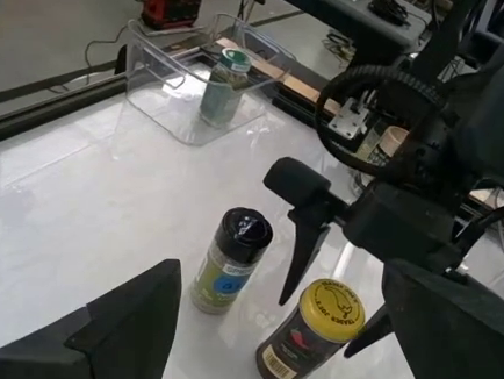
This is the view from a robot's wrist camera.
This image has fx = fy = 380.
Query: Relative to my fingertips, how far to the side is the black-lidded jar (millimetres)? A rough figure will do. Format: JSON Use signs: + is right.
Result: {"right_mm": -26}
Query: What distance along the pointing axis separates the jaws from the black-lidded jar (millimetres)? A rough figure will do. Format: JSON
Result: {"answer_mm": 178}
